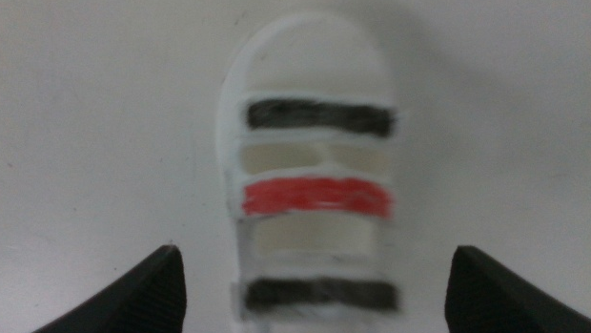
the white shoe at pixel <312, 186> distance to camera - 10.8 centimeters
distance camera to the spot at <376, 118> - 11.6 centimeters
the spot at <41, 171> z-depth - 14.8 centimeters
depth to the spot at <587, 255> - 17.7 centimeters
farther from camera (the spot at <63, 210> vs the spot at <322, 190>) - The spot at <63, 210>
